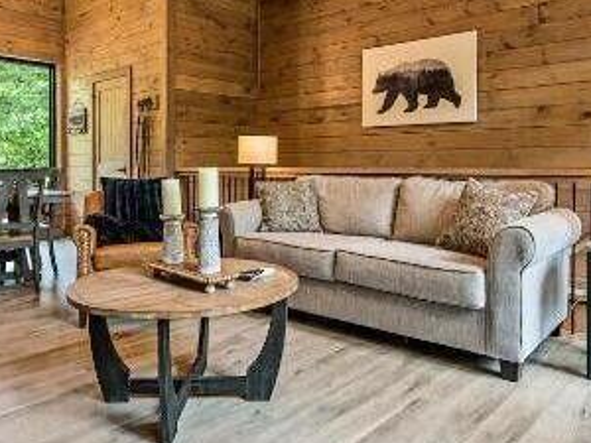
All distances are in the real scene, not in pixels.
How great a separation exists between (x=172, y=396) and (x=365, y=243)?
61.3 inches

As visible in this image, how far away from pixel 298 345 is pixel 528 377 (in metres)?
1.14

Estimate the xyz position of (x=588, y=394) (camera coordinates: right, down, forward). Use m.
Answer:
(1.22, 0.72, 2.29)

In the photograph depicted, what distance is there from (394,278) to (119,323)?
5.42ft

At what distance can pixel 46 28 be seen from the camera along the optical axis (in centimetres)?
656

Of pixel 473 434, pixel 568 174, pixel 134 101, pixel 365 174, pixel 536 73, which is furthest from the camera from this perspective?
pixel 134 101

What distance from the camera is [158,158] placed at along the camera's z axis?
545 centimetres

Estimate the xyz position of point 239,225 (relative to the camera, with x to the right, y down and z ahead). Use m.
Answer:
(-0.36, 0.01, 3.72)

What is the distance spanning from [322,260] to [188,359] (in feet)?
2.82

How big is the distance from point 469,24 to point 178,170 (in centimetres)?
298

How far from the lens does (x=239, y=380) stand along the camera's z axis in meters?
2.30

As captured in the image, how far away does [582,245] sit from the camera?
11.8 ft

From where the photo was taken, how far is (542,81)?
4.03 metres

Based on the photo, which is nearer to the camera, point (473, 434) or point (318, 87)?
point (473, 434)

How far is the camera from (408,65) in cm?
481

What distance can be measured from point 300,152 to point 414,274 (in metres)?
3.30

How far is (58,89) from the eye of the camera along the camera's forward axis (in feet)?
22.3

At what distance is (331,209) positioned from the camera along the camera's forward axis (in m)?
3.81

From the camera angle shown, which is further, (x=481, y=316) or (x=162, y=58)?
(x=162, y=58)

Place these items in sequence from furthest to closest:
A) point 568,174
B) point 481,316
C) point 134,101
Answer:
point 134,101 > point 568,174 > point 481,316

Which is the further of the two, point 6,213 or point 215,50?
point 215,50

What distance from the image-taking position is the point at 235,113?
5877 mm

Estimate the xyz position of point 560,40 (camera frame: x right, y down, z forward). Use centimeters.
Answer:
(200, -137, 390)
